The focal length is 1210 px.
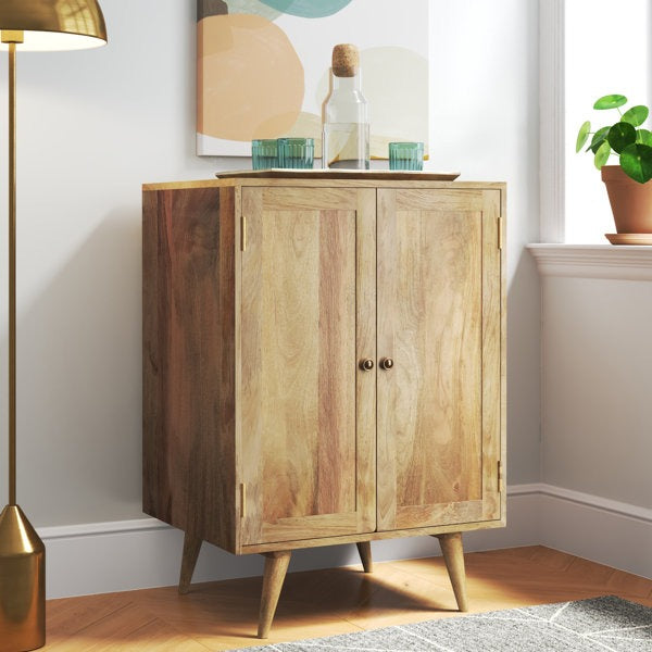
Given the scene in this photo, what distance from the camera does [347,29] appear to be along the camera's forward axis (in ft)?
10.9

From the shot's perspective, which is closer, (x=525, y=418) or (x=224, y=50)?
(x=224, y=50)

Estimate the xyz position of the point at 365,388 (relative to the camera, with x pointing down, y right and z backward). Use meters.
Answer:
(0.15, 0.09, -2.88)

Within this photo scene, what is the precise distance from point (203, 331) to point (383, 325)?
428mm

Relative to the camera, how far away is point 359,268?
112 inches

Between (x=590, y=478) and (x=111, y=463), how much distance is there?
4.65 feet

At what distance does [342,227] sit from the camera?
2.82 metres

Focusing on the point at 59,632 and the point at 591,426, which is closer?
the point at 59,632

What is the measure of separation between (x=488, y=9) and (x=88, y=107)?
1.29 m

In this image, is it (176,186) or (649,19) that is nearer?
(176,186)

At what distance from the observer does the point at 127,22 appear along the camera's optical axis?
10.2ft

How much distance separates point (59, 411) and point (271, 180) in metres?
0.86

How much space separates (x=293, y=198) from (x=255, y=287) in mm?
224

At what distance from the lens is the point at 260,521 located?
2768 mm

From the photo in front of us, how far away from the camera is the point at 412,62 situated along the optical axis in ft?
11.3

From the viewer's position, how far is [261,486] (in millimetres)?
2764

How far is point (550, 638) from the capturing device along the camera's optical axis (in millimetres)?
2768

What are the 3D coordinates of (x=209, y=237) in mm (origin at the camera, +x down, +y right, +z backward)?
(-205, -270, -2791)

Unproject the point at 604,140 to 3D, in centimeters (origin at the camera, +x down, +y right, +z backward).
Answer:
(-52, 78, -338)

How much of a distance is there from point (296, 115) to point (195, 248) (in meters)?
0.61

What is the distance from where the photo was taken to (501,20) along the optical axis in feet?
12.0
